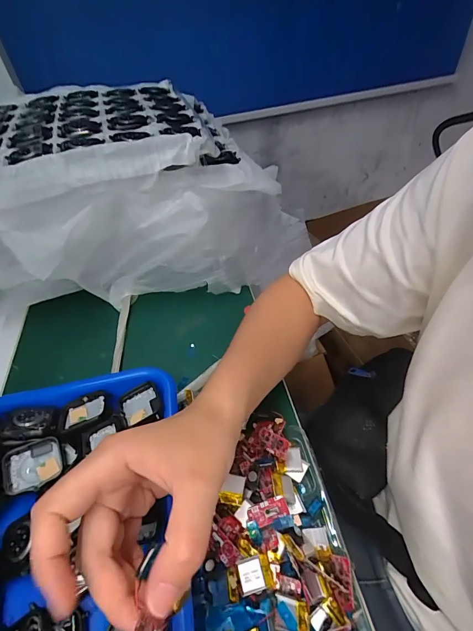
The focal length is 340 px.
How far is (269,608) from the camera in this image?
8.71 inches

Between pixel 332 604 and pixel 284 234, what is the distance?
386mm

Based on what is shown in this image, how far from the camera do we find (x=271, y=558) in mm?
237

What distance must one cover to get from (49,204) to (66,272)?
7.1 centimetres

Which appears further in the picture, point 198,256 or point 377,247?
point 198,256

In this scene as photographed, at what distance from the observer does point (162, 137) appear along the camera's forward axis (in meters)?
0.35

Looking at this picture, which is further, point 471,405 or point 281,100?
point 281,100

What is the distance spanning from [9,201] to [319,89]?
770mm

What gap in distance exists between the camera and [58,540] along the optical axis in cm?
15.5

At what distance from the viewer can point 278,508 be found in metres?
0.25

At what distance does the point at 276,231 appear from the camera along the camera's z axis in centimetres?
46.0

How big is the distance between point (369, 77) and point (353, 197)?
21.99 inches

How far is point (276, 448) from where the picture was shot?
27.0 cm

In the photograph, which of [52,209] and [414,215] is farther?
[52,209]

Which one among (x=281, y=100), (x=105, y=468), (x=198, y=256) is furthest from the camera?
(x=281, y=100)

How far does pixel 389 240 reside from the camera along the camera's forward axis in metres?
0.27

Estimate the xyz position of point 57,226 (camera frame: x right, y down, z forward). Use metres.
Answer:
(-0.184, -0.092, 0.354)

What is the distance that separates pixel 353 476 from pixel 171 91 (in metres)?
0.53

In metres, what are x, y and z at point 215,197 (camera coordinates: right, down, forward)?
(-0.024, -0.135, 0.394)

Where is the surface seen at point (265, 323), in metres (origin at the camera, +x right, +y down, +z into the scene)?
(0.027, 0.007, 0.317)

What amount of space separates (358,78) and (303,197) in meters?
0.46

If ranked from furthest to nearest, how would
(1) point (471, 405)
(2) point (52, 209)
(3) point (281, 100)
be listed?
(3) point (281, 100), (2) point (52, 209), (1) point (471, 405)

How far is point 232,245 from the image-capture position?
0.41 metres
